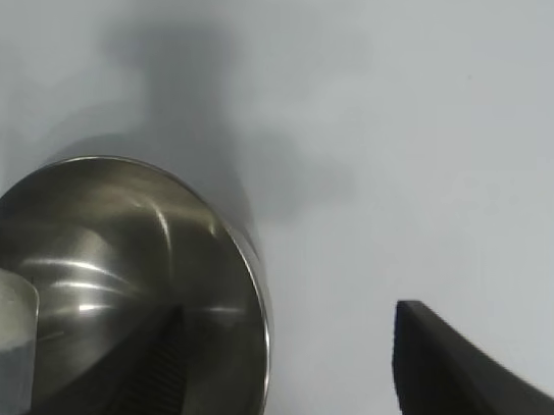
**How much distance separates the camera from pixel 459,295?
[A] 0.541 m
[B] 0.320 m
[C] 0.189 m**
[B]

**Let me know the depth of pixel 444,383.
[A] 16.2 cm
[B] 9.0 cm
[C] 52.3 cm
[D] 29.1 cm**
[B]

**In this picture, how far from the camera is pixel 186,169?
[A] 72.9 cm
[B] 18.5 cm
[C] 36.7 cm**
[C]

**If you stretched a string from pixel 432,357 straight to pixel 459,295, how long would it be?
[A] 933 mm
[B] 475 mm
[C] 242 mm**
[C]

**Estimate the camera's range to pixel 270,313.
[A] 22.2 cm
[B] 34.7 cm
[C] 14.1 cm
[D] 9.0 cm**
[B]

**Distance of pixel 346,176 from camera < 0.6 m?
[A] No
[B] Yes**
[B]

